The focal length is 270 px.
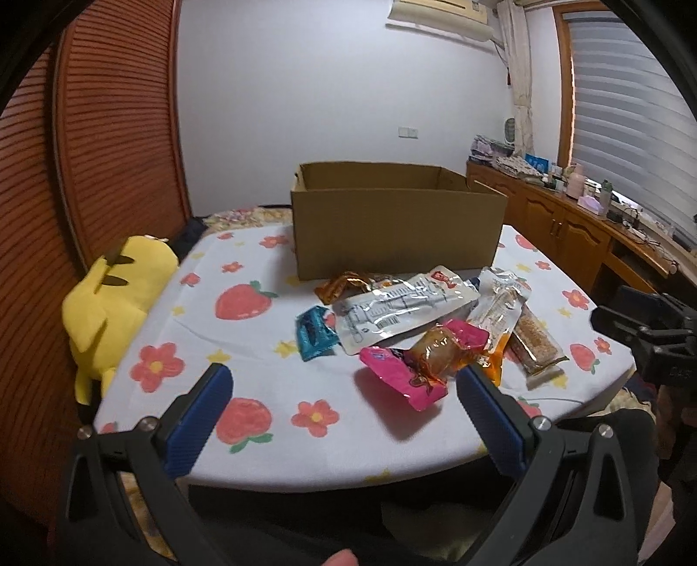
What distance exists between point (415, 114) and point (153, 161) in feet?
6.351

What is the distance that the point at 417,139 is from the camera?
1.942 m

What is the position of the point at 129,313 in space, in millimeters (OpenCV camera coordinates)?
(-493, 56, 460)

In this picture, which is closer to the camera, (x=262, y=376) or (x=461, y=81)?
(x=262, y=376)

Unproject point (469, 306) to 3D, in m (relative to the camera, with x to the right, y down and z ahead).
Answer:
(0.139, 0.020, 0.278)

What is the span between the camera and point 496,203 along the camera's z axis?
1.104 ft

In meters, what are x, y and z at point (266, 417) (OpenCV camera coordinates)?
(-0.066, 0.108, 0.198)

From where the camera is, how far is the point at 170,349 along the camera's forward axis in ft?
0.824

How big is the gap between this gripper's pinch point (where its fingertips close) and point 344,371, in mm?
121

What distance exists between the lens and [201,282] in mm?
364

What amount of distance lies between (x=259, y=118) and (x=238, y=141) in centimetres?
25.4

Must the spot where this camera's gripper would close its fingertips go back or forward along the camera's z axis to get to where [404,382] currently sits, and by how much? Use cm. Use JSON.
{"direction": "forward", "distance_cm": 6.0}

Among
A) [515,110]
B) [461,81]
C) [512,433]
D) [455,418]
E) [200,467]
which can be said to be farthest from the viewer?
[461,81]

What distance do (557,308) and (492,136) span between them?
242.3 cm

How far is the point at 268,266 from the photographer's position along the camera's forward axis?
16.02 inches

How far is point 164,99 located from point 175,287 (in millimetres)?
1039

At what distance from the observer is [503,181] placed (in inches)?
63.68

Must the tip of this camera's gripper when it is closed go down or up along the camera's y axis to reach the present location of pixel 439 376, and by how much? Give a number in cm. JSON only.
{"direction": "down", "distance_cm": 4.0}

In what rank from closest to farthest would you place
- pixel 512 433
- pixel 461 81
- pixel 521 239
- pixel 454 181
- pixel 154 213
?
pixel 512 433, pixel 454 181, pixel 521 239, pixel 154 213, pixel 461 81

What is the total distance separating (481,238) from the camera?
1.210 ft

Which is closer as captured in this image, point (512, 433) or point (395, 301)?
point (512, 433)

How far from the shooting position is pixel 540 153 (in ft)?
5.005

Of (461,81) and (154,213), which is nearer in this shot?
(154,213)

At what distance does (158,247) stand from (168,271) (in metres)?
0.072

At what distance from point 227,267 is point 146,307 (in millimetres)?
316

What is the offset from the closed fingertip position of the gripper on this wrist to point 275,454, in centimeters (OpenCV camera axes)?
(-5.4, 9.2, 4.1)

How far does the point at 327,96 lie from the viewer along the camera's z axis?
166.3 cm
